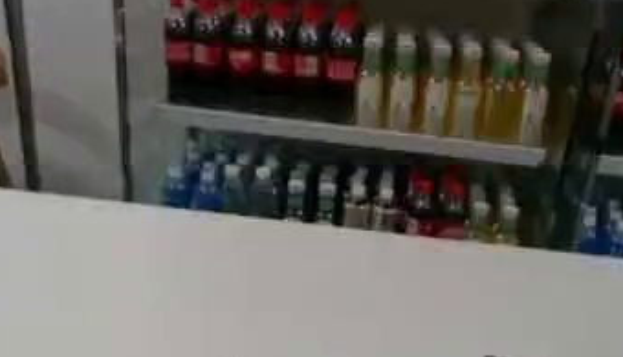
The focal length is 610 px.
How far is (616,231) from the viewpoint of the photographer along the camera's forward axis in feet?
4.456

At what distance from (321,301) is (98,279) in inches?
7.75

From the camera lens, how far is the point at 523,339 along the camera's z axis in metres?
0.483

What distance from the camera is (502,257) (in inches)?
24.92

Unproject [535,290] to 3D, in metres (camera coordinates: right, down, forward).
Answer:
(0.219, 0.108, 0.569)

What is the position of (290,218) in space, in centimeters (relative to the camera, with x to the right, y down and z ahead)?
(-4.8, 9.9, 146.9)

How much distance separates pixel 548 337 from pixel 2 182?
158.3cm

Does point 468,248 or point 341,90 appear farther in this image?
point 341,90

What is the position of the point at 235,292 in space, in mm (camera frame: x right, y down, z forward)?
(-66, 100, 530)

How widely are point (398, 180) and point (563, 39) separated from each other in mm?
494

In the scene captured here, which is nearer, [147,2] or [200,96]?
[200,96]

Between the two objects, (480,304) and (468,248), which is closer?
(480,304)

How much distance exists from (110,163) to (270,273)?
1.704 m

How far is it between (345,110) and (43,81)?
3.877 feet

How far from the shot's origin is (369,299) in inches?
20.89

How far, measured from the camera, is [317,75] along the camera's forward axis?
1362 millimetres

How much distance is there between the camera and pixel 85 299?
0.503 metres

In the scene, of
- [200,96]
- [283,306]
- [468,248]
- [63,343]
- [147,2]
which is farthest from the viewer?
[147,2]

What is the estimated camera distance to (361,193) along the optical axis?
1.419 metres

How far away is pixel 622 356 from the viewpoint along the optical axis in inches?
18.51

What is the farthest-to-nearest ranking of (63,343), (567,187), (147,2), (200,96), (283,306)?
(147,2) > (200,96) > (567,187) > (283,306) > (63,343)

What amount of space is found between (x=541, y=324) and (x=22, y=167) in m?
2.058

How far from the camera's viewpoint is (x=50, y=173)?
2191 millimetres
